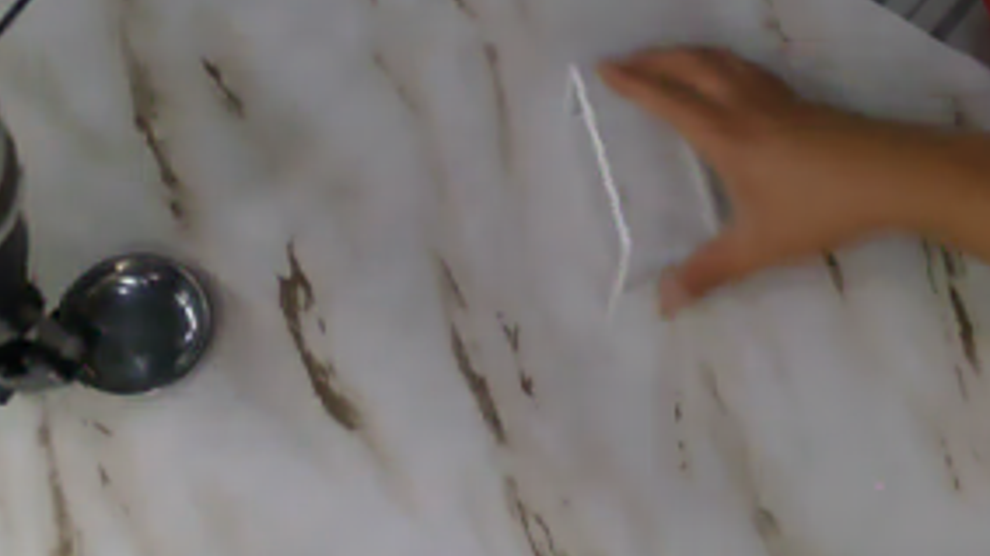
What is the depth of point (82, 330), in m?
0.67
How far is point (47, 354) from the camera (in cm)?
66.9
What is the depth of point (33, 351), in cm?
67.5
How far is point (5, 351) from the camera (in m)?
0.71
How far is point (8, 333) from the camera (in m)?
0.66
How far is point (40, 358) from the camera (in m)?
0.67
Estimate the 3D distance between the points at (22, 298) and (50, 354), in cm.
2.6
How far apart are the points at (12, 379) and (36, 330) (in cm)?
4.9
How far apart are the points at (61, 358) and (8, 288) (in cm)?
4.1
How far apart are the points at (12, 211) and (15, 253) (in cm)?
1.9
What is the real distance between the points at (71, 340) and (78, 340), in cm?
0.3
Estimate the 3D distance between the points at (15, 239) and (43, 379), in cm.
7.3
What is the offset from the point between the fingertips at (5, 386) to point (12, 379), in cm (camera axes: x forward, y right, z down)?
-5.9, 1.9, -1.1
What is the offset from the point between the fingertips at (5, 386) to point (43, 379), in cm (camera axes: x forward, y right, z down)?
-8.2, 3.9, -1.4
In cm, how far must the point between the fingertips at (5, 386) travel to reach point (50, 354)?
10.6
